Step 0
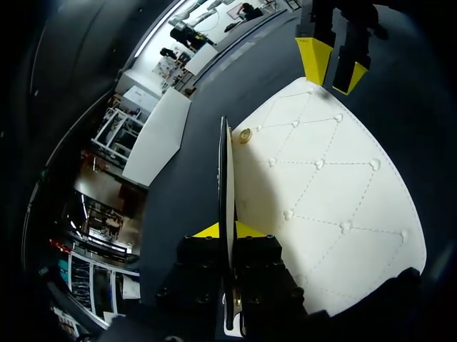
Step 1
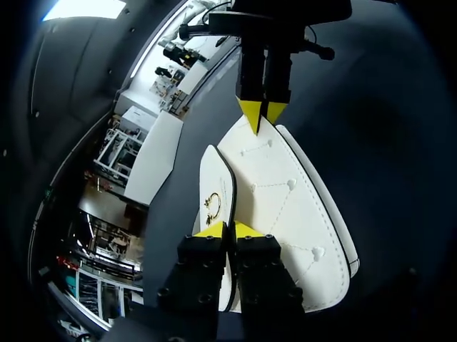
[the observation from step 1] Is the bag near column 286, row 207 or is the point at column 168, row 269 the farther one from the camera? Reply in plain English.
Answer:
Probably the point at column 168, row 269.
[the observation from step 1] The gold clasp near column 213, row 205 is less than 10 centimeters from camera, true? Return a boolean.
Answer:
False
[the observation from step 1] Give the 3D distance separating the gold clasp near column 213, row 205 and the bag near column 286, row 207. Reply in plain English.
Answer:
approx 8 centimeters
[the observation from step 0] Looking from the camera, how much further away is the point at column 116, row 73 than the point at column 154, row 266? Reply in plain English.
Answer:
313 centimeters more distance.
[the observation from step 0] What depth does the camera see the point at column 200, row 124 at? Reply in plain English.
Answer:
I'd estimate 46 centimeters.
